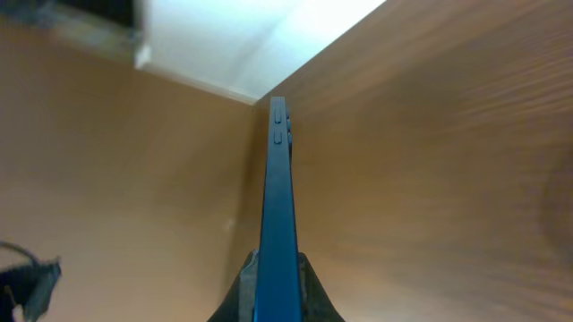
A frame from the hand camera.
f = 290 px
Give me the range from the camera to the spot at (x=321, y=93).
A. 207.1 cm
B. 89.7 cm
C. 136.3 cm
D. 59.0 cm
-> D
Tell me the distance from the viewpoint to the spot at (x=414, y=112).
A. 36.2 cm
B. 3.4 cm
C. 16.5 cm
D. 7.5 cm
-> A
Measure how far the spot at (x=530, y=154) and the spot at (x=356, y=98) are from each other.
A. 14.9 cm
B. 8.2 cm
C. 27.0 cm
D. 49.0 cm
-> C
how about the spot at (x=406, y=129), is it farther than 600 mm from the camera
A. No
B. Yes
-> A
